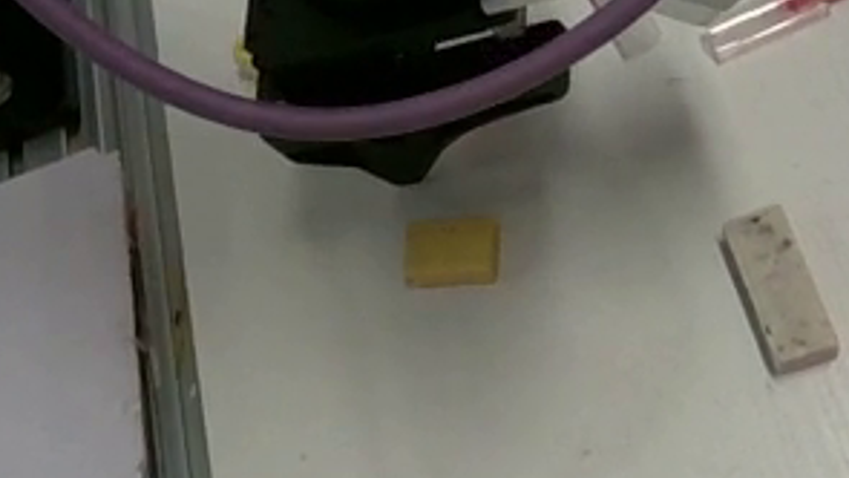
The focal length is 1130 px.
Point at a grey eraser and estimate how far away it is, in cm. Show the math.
Location: (778, 286)
Opposite edges: (744, 305), (813, 277)
Span in the image = √((813 - 744)² + (305 - 277)²) = 74 px
Real span ≈ 2.4 cm
Depth = focal length × real span / span in the image = 1130 × 2.4 / 74 = 36.6 cm
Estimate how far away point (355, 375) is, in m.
0.410
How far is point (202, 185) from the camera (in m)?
0.463
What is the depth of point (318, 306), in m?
0.425
